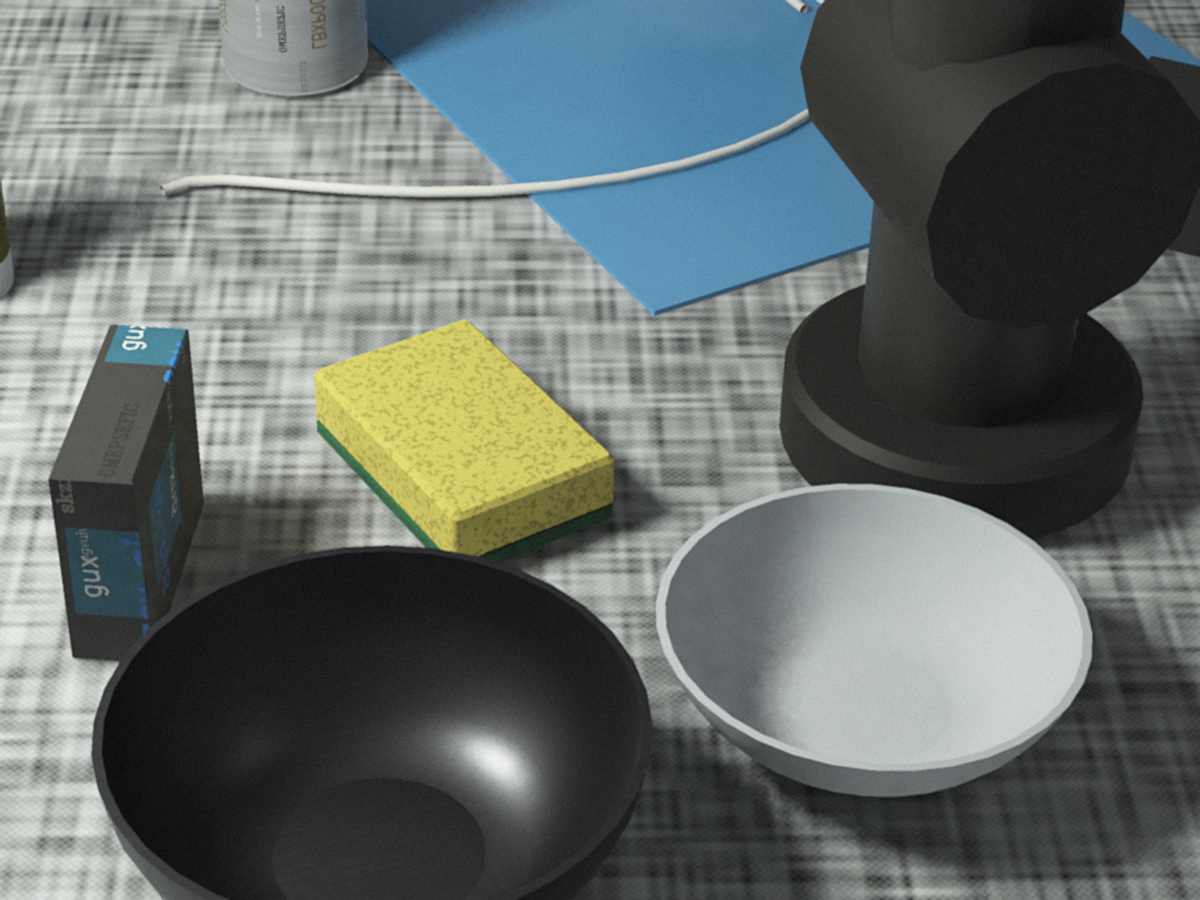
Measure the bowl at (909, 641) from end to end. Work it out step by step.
Real span ≈ 13.8 cm
Edge pixels: (658, 633), (1091, 647)
Apparent span = √((1091 − 658)² + (647 − 633)²) = 433 px
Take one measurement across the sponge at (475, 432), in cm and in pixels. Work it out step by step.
Real span ≈ 7.2 cm
Edge pixels: (392, 511), (531, 380)
Apparent span = √((531 − 392)² + (511 − 380)²) = 191 px
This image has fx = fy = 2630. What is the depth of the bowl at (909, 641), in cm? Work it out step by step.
Depth = focal length × real span ÷ apparent span = 2630 × 13.8 ÷ 433 = 83.8 cm
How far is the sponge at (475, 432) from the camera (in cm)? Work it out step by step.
Depth = focal length × real span ÷ apparent span = 2630 × 7.2 ÷ 191 = 99.1 cm
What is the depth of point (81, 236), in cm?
109.7
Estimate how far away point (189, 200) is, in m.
1.121
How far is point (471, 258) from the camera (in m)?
1.090
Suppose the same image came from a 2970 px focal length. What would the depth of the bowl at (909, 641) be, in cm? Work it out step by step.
Depth = focal length × real span ÷ apparent span = 2970 × 13.8 ÷ 433 = 94.7 cm
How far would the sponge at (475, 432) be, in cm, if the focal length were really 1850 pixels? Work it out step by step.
Depth = focal length × real span ÷ apparent span = 1850 × 7.2 ÷ 191 = 69.7 cm
